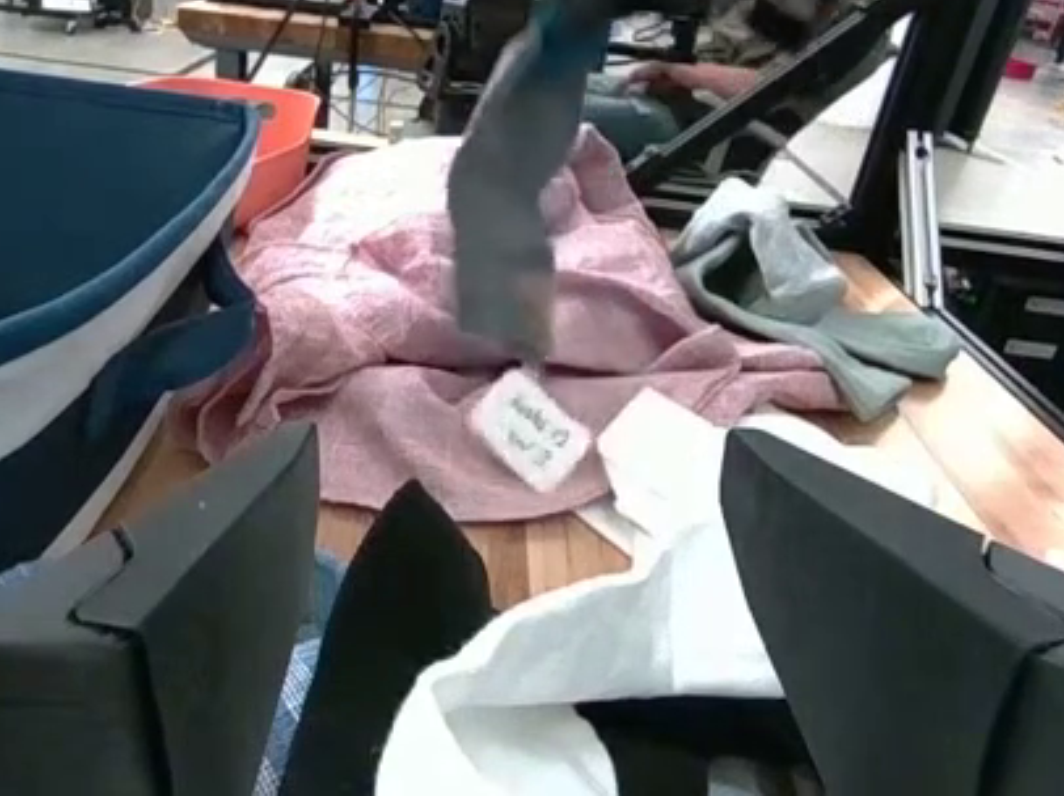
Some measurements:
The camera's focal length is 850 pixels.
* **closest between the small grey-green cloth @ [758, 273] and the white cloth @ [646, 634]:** the white cloth
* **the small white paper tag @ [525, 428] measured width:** 6 cm
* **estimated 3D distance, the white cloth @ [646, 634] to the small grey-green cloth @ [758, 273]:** 42 cm
